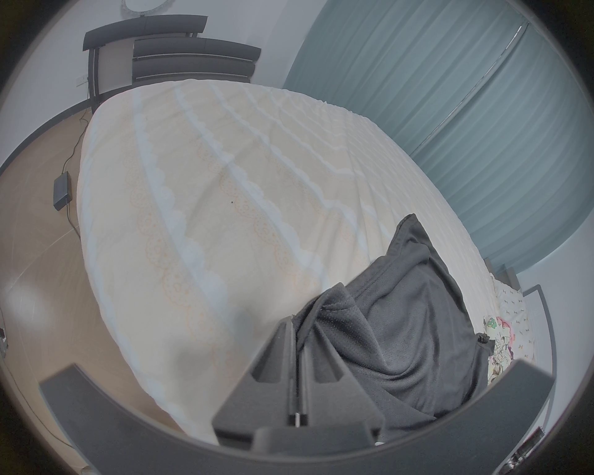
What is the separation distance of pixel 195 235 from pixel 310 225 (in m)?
0.10

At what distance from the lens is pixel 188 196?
118 millimetres

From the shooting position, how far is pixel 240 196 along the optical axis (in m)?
0.14

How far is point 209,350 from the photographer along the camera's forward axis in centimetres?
7.8

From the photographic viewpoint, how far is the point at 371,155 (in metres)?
0.40

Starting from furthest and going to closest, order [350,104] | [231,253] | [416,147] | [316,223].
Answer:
[350,104] > [416,147] > [316,223] > [231,253]

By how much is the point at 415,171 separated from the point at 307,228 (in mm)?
860

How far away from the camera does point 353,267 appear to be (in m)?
0.15

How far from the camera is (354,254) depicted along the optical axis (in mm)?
163

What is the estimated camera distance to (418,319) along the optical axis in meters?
0.15

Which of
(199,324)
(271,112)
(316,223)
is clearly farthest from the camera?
(271,112)

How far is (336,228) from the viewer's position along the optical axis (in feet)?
0.55

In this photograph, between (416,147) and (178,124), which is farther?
(416,147)

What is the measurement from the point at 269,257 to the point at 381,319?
0.400ft

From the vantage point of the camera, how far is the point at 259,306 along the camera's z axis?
10.3 cm

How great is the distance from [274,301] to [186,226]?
86 mm

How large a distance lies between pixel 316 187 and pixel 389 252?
13.0 cm

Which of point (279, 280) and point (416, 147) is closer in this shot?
point (279, 280)

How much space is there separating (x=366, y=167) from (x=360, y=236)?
223 millimetres

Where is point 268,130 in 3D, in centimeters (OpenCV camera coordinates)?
(-4.4, -17.1, 22.6)

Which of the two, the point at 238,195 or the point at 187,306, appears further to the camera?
the point at 238,195

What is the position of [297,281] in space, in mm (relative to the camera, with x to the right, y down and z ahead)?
(1, 35, 123)

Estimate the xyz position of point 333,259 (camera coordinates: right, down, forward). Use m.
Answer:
(0.035, 0.021, 0.147)
